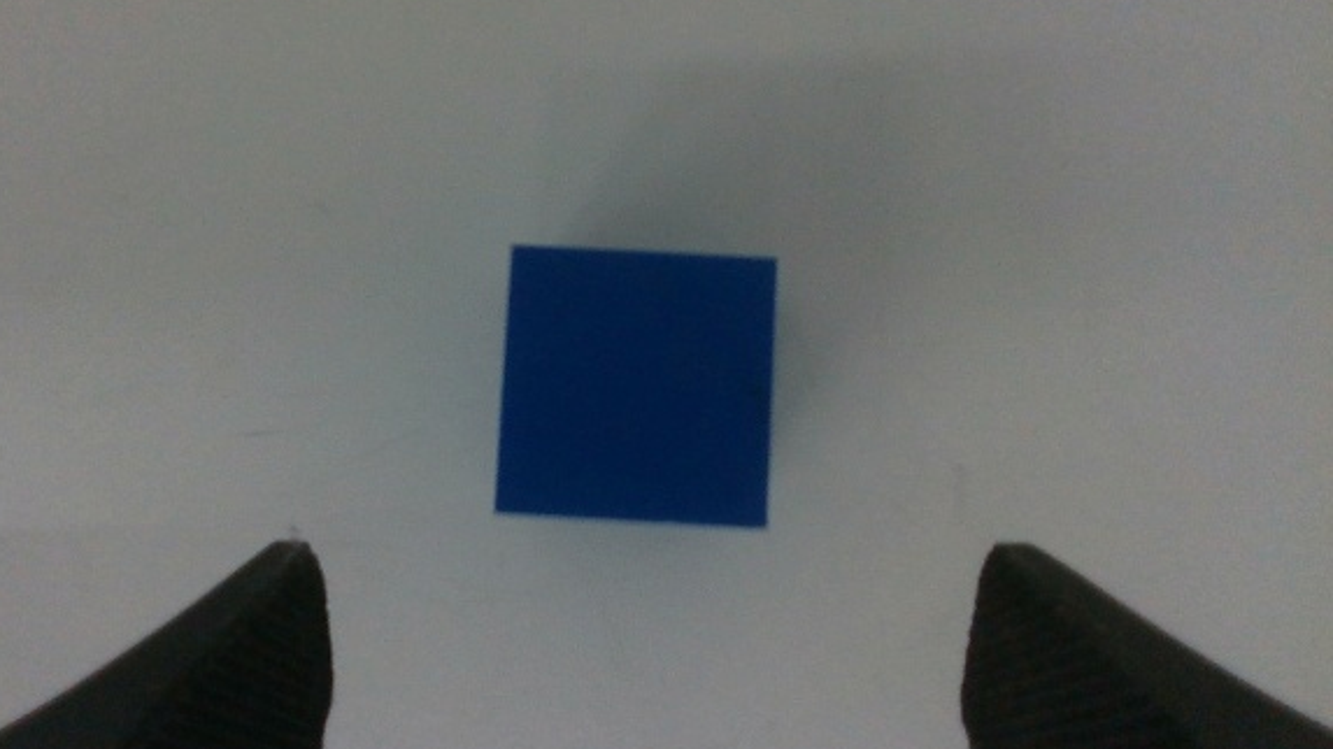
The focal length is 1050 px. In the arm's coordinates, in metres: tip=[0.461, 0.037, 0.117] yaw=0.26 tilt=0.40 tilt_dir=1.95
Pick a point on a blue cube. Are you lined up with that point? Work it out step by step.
Blue cube: pixel (636, 384)
Going straight down, the gripper lands at: (647, 539)
Offset right in the picture ≈ -0.002 m
Offset up in the picture ≈ 0.027 m
Picture right, in the arm's axes = (cos(yaw), sin(yaw)) = (cos(0.26), sin(0.26)) = (0.966, 0.257)
Picture up, in the arm's axes = (-sin(yaw), cos(yaw)) = (-0.257, 0.966)
Move = offset right · picture right + offset up · picture up = -0.002 · (0.966, 0.257) + 0.027 · (-0.257, 0.966) = (-0.009, 0.026) m
Target = tip + move = (0.461, 0.037) + (-0.009, 0.026) = (0.452, 0.063) m
Distance to move = √((-0.009)² + 0.026²) = 0.028 m
Lined up (within 0.02 m)? 0.028 ≥ 0.02, so no
